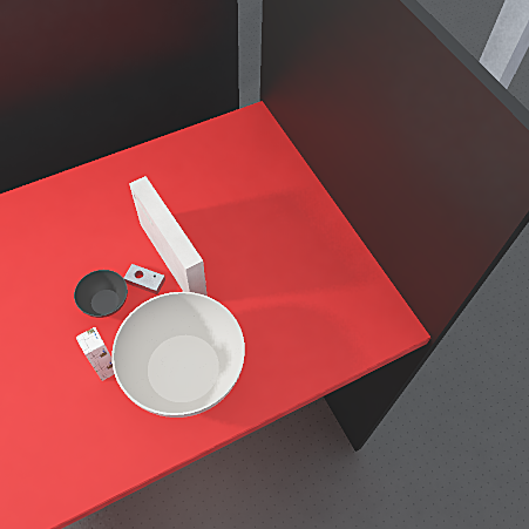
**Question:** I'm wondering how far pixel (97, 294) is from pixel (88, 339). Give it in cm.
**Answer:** about 19.0 cm

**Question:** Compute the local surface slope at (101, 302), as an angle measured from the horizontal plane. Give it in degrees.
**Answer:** about 0°

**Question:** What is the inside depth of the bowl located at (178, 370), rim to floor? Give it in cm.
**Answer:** about 8.2 cm

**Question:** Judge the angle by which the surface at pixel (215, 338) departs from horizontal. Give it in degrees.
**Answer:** about 47°

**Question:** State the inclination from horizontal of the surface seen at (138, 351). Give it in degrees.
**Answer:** about 51°

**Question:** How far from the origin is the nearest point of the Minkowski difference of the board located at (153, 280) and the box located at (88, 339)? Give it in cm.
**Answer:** about 14.3 cm

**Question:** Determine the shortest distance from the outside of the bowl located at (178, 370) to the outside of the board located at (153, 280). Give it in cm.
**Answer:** about 6.9 cm

